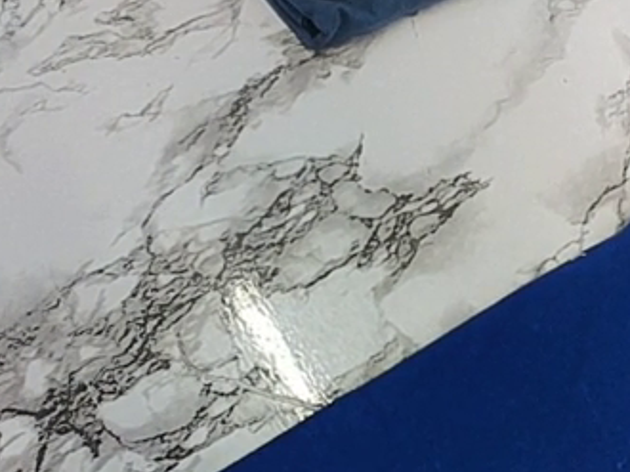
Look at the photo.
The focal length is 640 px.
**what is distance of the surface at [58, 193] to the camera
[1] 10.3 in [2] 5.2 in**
1

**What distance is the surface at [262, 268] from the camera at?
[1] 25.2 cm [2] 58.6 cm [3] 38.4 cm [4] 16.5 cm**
1

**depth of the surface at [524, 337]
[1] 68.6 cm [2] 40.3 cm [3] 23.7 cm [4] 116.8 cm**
3

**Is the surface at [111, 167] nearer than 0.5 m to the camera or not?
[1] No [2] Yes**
2

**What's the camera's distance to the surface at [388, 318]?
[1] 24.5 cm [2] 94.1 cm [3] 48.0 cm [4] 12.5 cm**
1

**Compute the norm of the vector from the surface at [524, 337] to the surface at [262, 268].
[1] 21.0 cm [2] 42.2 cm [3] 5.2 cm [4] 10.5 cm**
4

